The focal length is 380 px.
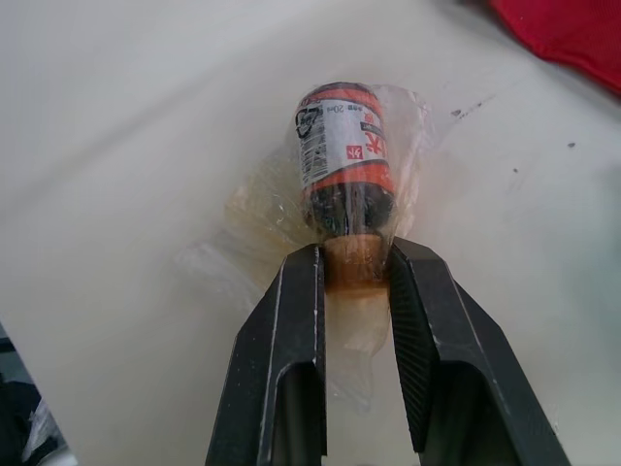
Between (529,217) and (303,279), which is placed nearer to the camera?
(303,279)

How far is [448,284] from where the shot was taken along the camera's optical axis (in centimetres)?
7.0

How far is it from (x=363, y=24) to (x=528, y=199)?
0.087m

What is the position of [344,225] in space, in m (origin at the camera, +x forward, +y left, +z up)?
(0.092, -0.007, 0.002)

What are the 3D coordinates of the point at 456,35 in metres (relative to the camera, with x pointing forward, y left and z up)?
(0.136, -0.051, 0.071)

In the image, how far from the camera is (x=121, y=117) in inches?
5.48

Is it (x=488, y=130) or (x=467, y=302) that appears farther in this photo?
(x=488, y=130)

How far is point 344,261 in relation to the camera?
9.0 cm

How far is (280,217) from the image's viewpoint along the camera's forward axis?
111 mm

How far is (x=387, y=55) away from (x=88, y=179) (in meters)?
0.114

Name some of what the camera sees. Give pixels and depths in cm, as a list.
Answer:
- bottle [344, 160]: 9.6 cm

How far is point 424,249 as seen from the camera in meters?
0.088

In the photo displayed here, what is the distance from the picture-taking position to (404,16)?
0.463ft

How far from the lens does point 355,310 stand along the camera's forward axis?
96 mm

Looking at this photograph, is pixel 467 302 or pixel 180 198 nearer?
pixel 467 302

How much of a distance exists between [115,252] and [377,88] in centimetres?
10.0

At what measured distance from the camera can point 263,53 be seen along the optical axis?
142 mm

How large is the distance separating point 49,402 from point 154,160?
0.078 m
